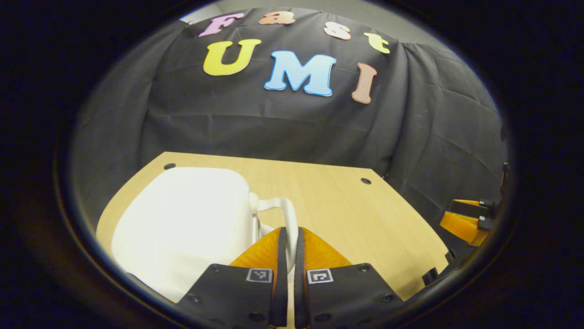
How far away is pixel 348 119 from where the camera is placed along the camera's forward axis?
2.541 ft

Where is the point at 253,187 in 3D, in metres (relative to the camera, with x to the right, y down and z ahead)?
(-0.132, 0.082, 0.474)

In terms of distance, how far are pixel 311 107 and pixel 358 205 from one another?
24.16 inches

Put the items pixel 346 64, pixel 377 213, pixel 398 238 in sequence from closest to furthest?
pixel 398 238, pixel 377 213, pixel 346 64

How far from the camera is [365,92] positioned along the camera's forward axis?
2.286 feet

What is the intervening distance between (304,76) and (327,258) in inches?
33.79

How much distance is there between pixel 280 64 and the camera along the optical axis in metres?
0.61

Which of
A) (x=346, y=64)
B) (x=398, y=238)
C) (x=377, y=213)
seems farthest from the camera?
(x=346, y=64)

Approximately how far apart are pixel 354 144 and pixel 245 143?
26.42 inches

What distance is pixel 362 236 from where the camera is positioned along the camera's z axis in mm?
334

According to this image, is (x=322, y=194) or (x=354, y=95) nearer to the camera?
(x=322, y=194)

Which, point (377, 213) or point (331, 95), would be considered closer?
point (377, 213)

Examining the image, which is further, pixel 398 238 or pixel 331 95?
pixel 331 95

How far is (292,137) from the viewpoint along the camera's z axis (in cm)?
81.5

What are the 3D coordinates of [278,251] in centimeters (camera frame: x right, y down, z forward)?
(-1.2, 7.9, 10.0)

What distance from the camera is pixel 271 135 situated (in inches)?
31.50

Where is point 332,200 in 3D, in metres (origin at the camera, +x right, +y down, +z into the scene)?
(0.140, 0.136, 0.477)

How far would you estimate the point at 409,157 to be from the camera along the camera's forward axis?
0.68 meters

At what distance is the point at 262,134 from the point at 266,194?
47.1 cm

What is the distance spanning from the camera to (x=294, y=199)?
0.46 metres

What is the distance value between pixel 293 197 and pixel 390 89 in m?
0.97

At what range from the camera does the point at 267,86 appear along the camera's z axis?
67.4cm

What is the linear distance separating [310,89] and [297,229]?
795mm
